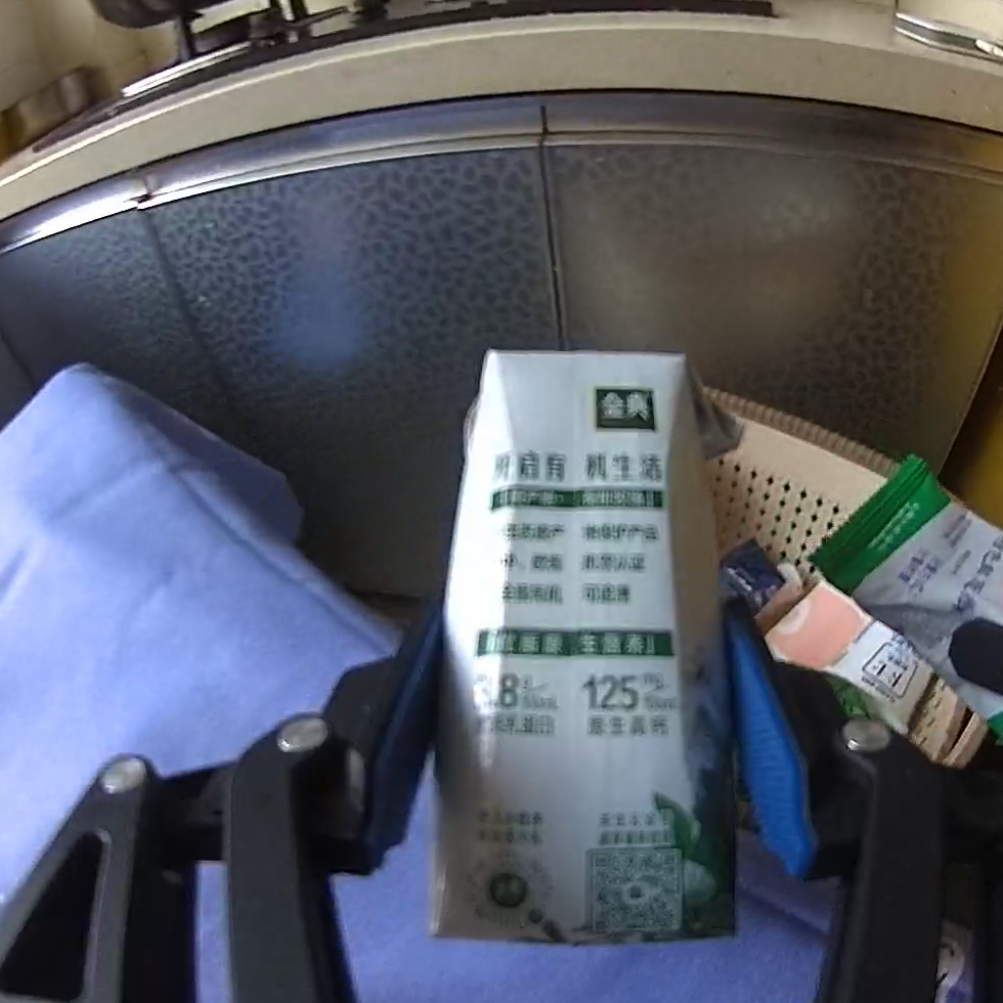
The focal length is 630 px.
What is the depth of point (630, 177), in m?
0.398
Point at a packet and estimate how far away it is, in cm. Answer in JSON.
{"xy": [585, 814], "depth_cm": 8.3}
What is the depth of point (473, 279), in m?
0.476
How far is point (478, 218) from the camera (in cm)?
43.5
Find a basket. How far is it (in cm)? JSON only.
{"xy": [790, 481], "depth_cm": 39.9}
